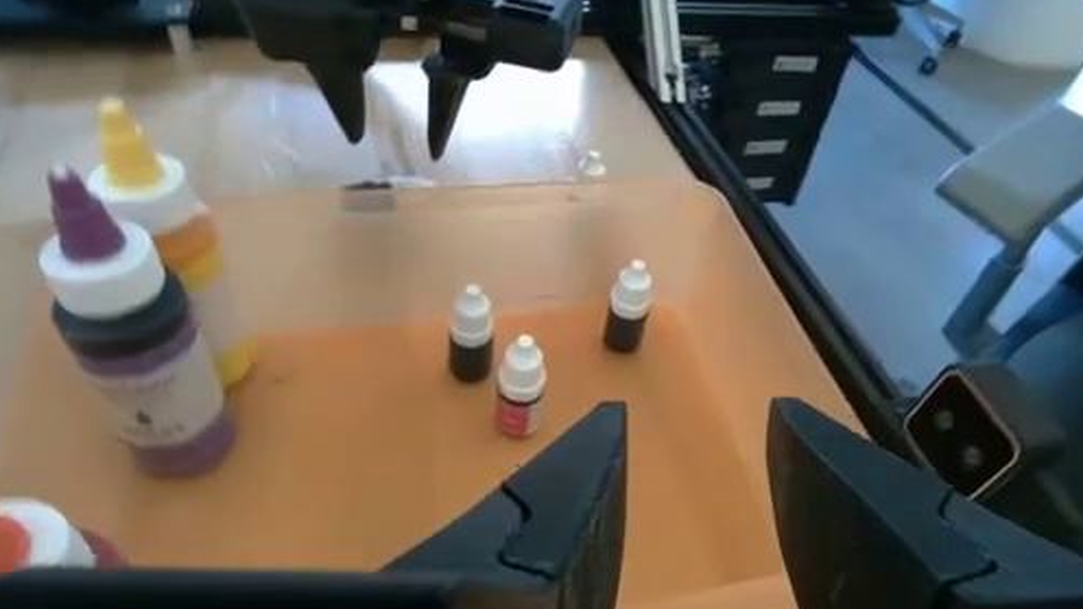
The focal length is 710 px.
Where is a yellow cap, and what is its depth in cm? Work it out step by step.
Location: (129, 156)
Endpoints: (109, 97), (138, 186)
Span in pixels = sqrt((138 - 109)^2 + (186 - 97)^2) = 94 px
Real span: about 2.7 cm
Distance from the camera = focal length * real span / span in pixels = 710 * 2.7 / 94 = 20.4 cm
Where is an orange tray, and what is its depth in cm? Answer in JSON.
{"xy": [372, 452], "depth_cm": 27.5}
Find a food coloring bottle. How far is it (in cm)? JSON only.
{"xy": [123, 324], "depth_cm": 20.0}
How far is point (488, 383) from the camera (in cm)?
30.8
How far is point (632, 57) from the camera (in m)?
0.545
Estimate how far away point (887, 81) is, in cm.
257.1
